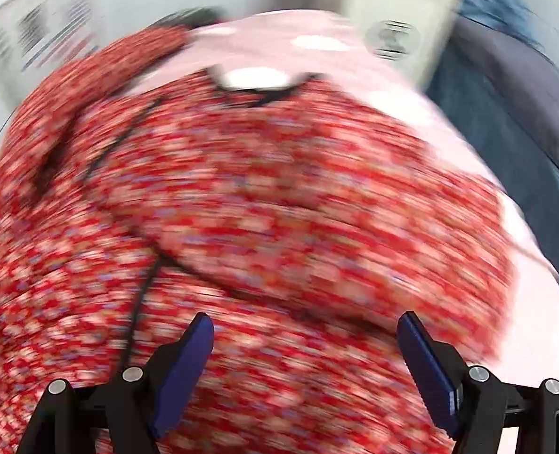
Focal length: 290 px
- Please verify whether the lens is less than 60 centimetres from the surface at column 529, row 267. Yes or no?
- Yes.
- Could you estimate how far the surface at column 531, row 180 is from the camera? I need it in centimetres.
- 62.7 centimetres or so.
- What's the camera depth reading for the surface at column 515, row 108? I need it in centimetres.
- The camera is 63.3 centimetres from the surface at column 515, row 108.
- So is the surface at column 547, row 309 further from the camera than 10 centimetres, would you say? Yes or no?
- Yes.
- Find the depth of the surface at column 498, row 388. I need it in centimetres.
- I'd estimate 5.3 centimetres.
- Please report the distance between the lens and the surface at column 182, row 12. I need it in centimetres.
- The camera is 95.0 centimetres from the surface at column 182, row 12.
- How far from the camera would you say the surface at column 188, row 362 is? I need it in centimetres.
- 8.6 centimetres.
